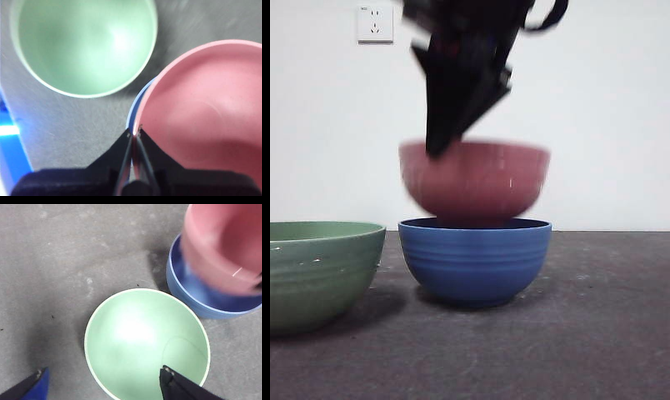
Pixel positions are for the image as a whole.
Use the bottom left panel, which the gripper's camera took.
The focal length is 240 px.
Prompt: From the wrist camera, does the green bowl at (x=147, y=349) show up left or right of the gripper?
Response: Right

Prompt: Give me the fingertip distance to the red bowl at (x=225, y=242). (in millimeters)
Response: 337 millimeters

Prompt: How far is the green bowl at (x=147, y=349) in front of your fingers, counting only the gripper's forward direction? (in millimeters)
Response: 207 millimeters

